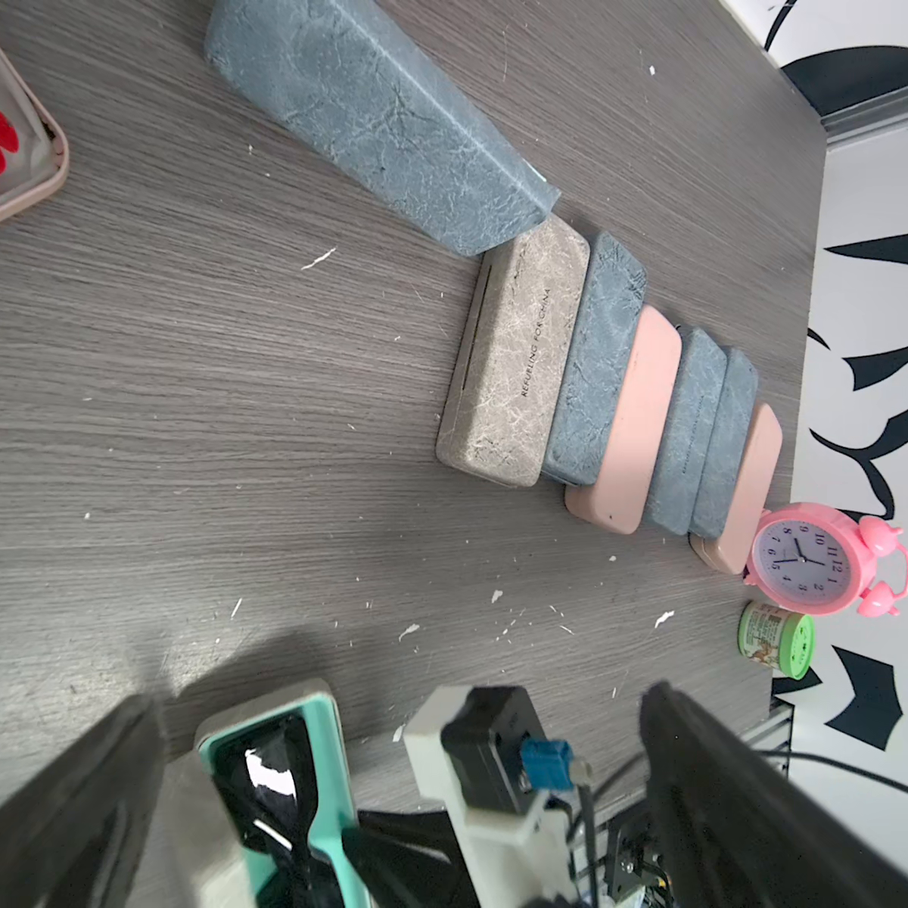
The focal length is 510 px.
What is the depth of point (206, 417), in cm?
24.0
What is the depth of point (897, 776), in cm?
60.0
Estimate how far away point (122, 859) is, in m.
0.082
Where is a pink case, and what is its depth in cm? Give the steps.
Location: (606, 502)
Edges: (595, 523), (676, 331)
Size in the image = √((676 - 595)² + (523 - 331)²) = 208 px
Real size ≈ 16.7 cm
Distance = focal length · real size / size in the image = 510 · 16.7 / 208 = 40.9 cm
